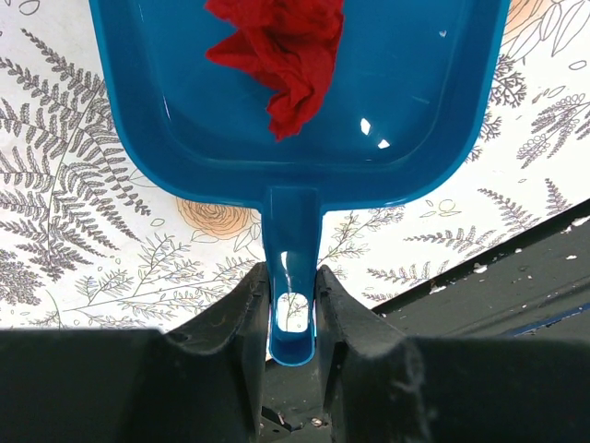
Which is more close to camera, point x=284, y=41 or point x=530, y=107? Return JSON.
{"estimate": "point x=284, y=41"}

Compared with point x=78, y=85, is point x=358, y=331 farther from the camera? Return JSON.
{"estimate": false}

Which is the more faraway one, point x=442, y=127 or point x=42, y=426? Return JSON.
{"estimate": "point x=442, y=127"}

i need the depth for point x=46, y=225
(in cm) Return JSON.
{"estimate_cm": 20.8}

